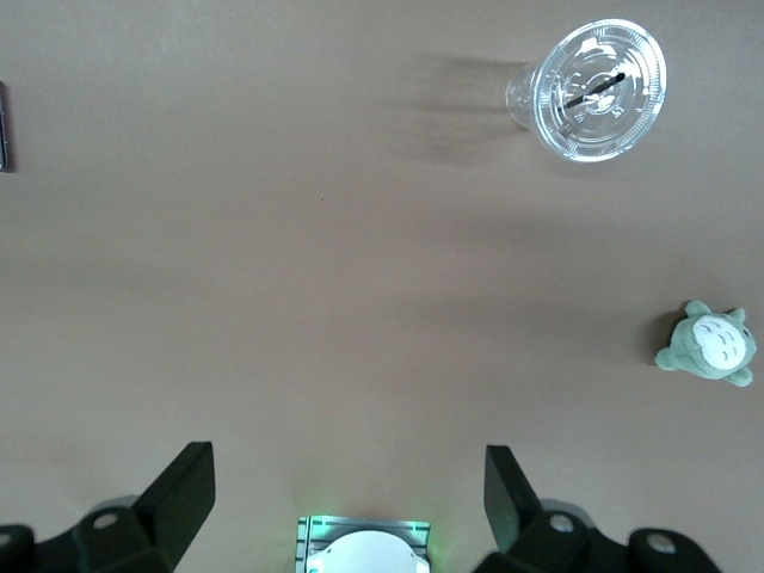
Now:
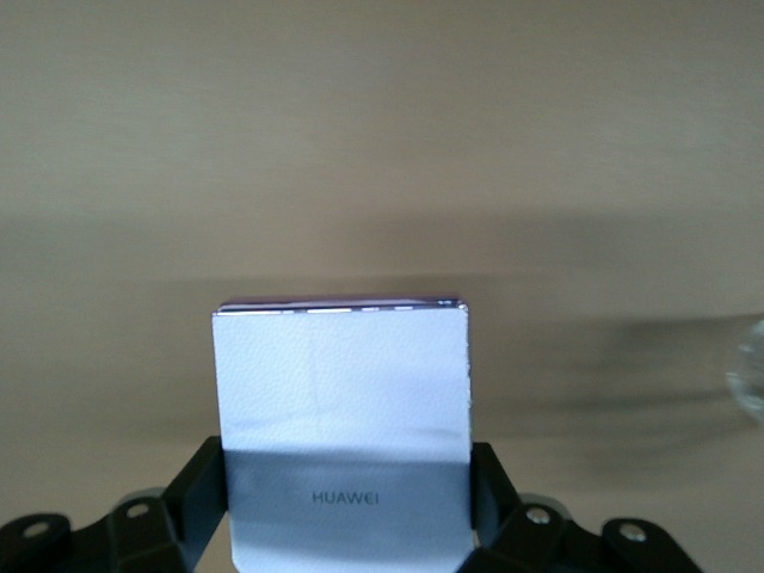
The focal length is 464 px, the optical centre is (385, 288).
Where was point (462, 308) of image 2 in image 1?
out of view
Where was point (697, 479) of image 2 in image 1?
[488, 160]
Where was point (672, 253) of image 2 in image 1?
[480, 19]
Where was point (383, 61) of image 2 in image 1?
out of view
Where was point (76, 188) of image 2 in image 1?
out of view
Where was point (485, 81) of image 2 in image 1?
out of view
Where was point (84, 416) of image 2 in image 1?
[154, 83]
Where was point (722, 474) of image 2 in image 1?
[502, 159]
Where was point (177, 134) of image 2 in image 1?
out of view
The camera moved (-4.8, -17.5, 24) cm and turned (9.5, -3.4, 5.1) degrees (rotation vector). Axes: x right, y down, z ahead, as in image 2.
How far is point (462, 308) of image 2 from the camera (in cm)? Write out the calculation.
Same point in image 1: out of view, so can't triangulate
Depth by eye ≈ 12.6 cm
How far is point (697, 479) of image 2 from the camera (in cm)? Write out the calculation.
Same point in image 1: (488, 160)
Lens distortion: small
Corrected for the turn = (488, 160) rotated by (-9.5, 3.4, -5.1) degrees = (505, 229)
Shift in y = 229 − 479 = -250 px
Pixels from centre = 229 − 288 = -59 px
Depth = (focal length × move down − pixels from centre × move ahead) ÷ shift = (464 × (-17.5) − (-59) × 24) ÷ (-250) = (-8120 − (-1416)) ÷ (-250) = -6704 ÷ (-250) = 26.8 cm
